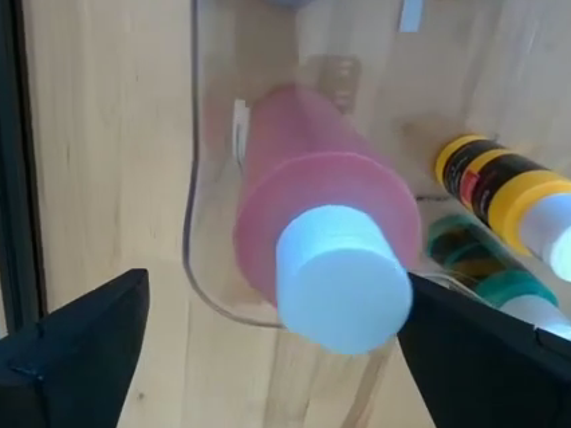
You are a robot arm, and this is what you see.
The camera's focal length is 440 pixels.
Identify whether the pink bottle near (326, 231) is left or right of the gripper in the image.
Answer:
Right.
